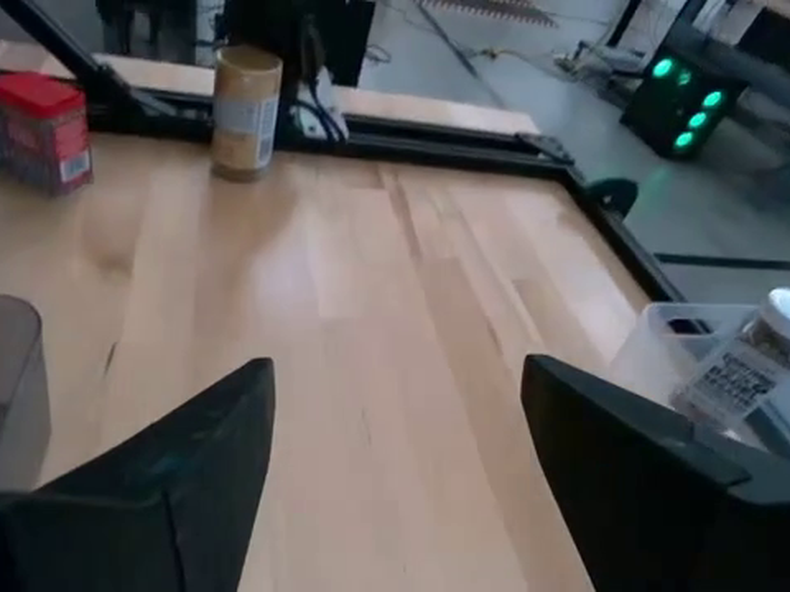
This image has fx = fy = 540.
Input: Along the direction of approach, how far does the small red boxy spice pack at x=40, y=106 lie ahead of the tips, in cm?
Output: About 33.2 centimeters.
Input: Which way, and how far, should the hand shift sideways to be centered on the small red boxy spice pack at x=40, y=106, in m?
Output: About 0.242 meters left.
